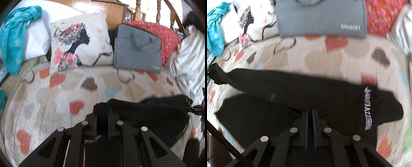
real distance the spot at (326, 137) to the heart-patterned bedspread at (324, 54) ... 24.4 centimeters
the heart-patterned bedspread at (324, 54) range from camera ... 27.4 centimeters
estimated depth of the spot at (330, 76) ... 23.1 centimeters
